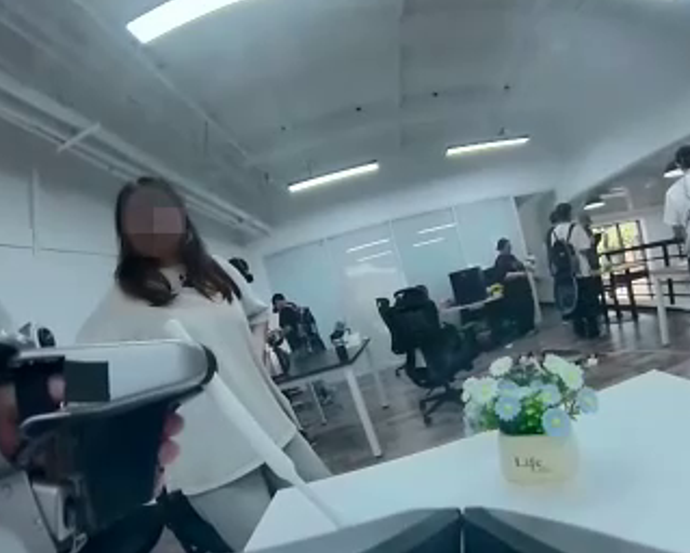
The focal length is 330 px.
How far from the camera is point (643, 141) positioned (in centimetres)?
300.9

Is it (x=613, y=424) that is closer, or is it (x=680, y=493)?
(x=680, y=493)

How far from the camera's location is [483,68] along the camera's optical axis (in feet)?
12.70

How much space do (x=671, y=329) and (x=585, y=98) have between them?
12.144 feet

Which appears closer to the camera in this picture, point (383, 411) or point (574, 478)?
point (574, 478)

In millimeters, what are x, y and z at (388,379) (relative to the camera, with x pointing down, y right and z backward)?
(1446, 571, -4482)

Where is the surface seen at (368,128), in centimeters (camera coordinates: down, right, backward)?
(-224.9, 27.5, -499.6)

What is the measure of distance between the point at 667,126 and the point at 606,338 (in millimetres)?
2729

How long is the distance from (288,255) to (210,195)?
1.92 m

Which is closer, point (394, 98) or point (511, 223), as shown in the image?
point (394, 98)

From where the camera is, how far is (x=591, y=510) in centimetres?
24.5

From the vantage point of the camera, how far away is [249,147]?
487.8cm

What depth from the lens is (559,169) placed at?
16.760ft

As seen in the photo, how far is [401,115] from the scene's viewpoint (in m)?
4.80

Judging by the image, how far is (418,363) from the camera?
247.2 cm

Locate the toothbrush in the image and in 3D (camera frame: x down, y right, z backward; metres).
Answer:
[260,441], at (0.095, -0.055, -0.184)

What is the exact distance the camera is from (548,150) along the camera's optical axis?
5.16 meters

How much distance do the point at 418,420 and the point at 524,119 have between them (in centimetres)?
551.4
